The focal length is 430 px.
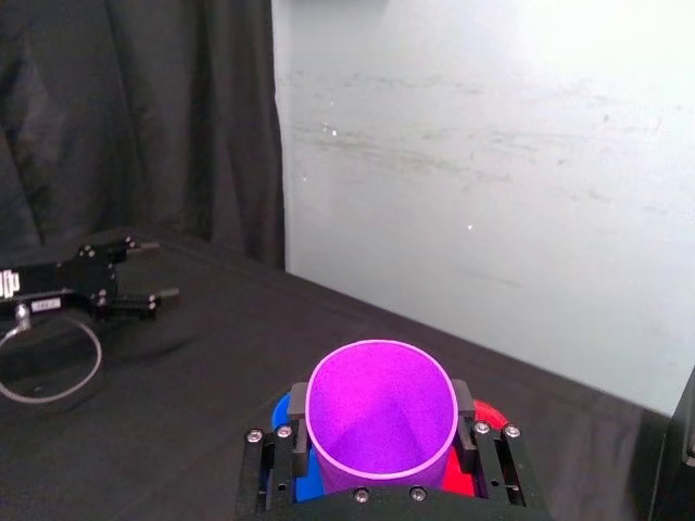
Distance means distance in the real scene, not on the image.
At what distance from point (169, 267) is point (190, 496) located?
44.0cm

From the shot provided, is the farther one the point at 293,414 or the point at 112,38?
the point at 112,38

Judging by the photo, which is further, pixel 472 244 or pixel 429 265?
pixel 429 265

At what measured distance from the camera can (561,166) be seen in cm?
66.5

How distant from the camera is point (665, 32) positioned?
54.7 cm

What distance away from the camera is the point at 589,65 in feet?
1.982

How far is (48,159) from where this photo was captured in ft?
2.375

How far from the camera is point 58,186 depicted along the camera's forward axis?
744 millimetres

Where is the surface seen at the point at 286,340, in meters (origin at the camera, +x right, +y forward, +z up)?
(-0.079, 0.515, -0.088)

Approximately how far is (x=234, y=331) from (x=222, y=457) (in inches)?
7.67

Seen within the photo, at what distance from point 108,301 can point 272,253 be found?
0.651 m

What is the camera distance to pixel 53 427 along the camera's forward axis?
1.239ft

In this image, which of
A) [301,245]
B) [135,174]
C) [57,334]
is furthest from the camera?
[301,245]

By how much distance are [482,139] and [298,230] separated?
1.630ft

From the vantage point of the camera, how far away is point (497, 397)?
0.432 metres

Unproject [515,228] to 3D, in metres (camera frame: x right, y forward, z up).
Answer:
(0.283, 0.739, 0.067)

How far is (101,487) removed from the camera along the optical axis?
0.324 meters

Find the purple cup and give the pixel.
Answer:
(379, 414)
